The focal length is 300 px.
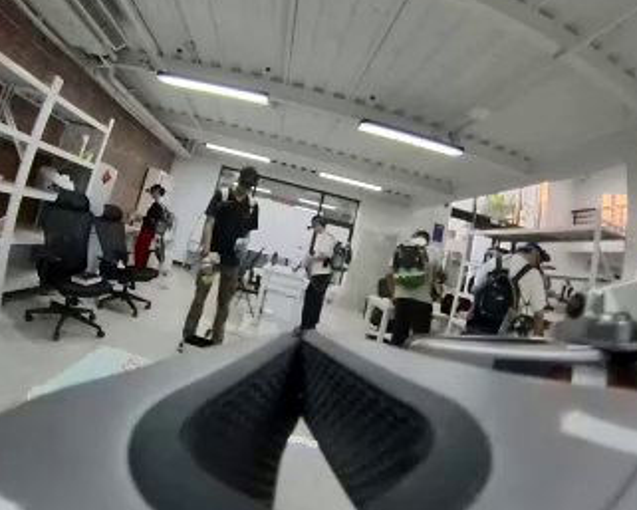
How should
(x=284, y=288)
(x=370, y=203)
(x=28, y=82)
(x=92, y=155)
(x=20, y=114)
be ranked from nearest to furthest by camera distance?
1. (x=28, y=82)
2. (x=20, y=114)
3. (x=92, y=155)
4. (x=284, y=288)
5. (x=370, y=203)

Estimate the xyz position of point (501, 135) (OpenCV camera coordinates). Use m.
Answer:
(2.139, -1.278, 3.024)

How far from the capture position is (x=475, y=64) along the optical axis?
1.952 m

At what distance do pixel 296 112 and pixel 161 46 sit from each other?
1830mm

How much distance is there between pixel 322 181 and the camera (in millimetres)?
5132

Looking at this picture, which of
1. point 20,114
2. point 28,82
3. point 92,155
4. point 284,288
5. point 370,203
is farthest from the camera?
point 370,203

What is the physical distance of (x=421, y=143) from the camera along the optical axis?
2901 mm

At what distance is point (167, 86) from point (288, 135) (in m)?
2.020

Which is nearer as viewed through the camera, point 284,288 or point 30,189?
point 30,189

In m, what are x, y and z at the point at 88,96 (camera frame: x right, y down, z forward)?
(-2.786, -1.816, 2.657)

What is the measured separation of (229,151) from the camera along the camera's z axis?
4.853m

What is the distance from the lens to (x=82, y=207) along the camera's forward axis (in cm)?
218.1

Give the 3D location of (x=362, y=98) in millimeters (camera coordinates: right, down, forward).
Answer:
(501, -1665, 2925)

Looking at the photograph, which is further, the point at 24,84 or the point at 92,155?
the point at 92,155

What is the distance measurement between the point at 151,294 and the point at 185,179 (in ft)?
7.782

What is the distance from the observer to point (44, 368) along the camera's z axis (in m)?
1.457

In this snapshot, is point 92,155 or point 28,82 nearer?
point 28,82

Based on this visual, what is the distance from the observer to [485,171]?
4.191m

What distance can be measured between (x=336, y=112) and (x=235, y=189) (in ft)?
4.812

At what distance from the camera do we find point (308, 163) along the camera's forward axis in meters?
4.844

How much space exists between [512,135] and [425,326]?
7.561 feet

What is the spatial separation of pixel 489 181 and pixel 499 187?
0.762 feet

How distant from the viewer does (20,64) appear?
1.556 m
